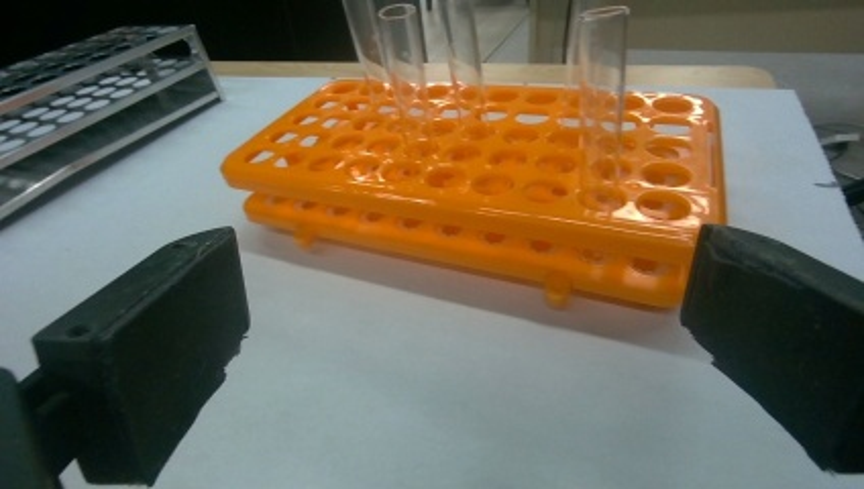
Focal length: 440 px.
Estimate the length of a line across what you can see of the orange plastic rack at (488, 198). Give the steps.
Physical span ≈ 23.4 cm
Edges: (228, 181), (725, 204)
Span in pixels = √((725 − 228)² + (204 − 181)²) = 498 px
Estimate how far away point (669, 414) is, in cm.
15.6
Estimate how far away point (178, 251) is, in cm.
7.5
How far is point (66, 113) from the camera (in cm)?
34.4
